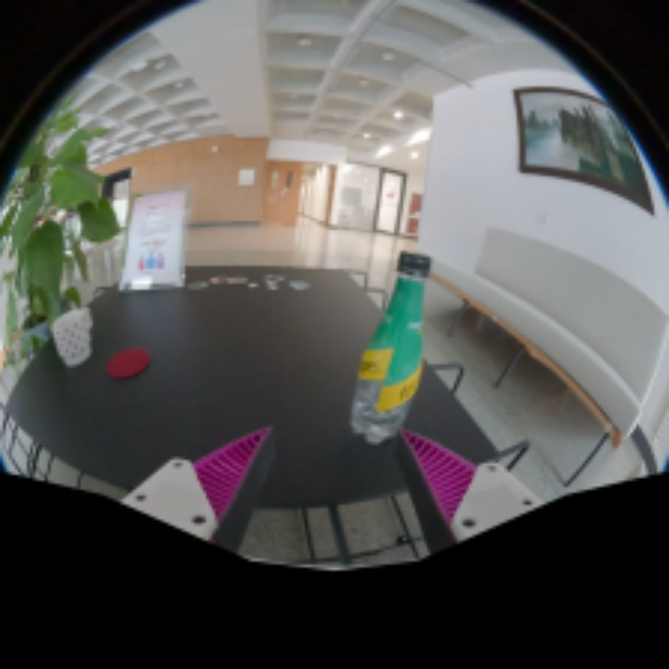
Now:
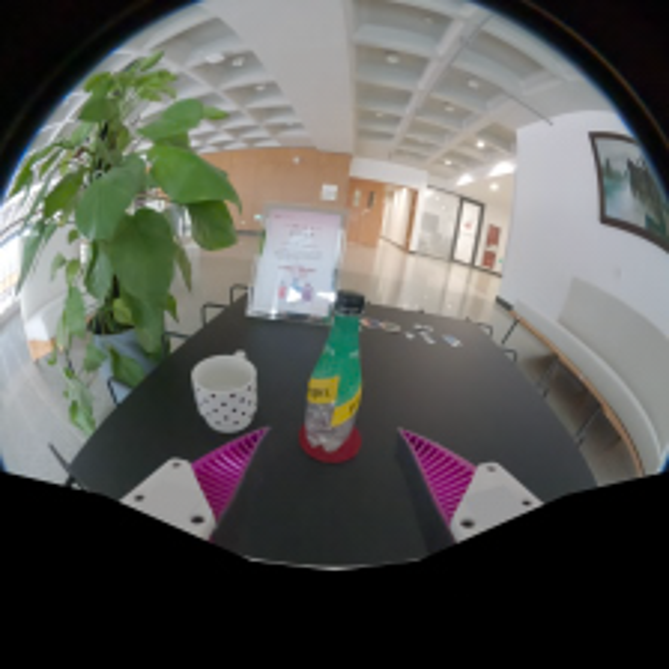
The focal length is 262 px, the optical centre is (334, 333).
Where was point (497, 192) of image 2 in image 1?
[417, 160]
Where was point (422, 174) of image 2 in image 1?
[340, 150]
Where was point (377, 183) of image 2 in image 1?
[295, 163]
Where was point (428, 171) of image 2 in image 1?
[347, 146]
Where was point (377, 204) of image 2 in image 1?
[296, 183]
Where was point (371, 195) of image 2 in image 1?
[290, 175]
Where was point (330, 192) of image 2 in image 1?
[247, 177]
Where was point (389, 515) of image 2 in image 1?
[138, 416]
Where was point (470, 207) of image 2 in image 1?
[392, 178]
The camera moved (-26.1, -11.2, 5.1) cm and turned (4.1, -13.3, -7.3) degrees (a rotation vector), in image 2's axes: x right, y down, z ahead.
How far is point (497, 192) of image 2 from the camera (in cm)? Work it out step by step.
Same point in image 1: (417, 160)
Lens distortion: too large to triangulate
Depth by eye ≈ 490.2 cm
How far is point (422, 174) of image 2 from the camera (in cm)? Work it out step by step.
Same point in image 1: (340, 150)
Lens distortion: too large to triangulate
Depth by eye ≈ 617.1 cm
